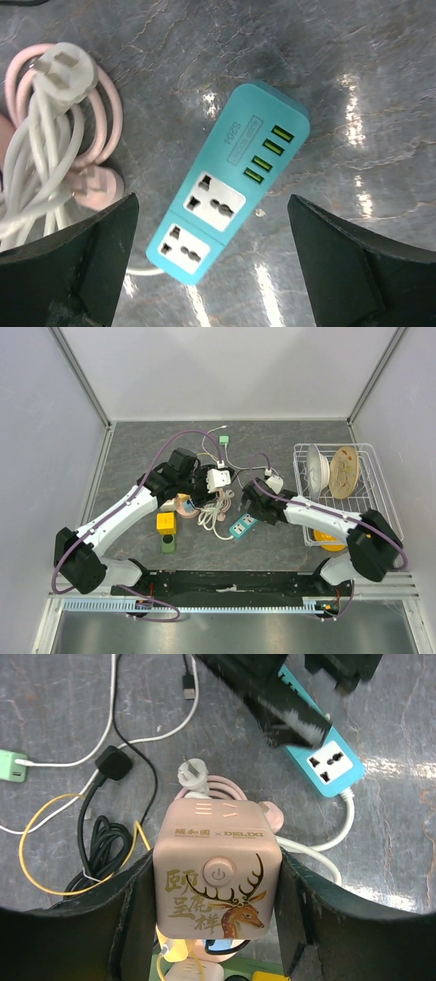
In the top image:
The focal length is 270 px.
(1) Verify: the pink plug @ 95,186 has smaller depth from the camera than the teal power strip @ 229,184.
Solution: No.
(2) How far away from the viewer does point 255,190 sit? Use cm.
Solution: 16.7
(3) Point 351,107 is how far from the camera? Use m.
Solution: 0.163
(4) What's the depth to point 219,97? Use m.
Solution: 0.183
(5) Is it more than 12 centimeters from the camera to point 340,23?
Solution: Yes.
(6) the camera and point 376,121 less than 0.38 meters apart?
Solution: Yes.
